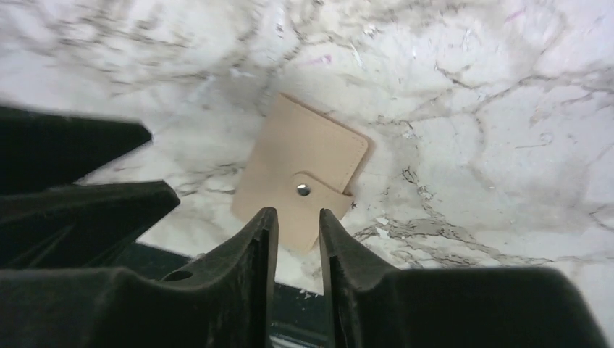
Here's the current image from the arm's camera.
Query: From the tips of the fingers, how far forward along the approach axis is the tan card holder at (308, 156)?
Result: 8.3 centimetres
